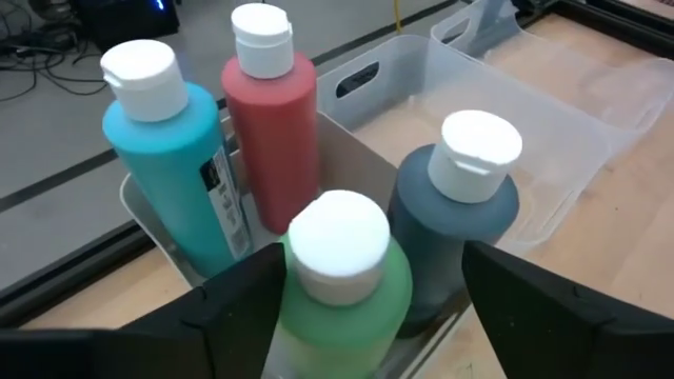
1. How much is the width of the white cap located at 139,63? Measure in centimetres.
2.6 cm.
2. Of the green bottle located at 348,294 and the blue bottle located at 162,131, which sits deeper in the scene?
The blue bottle.
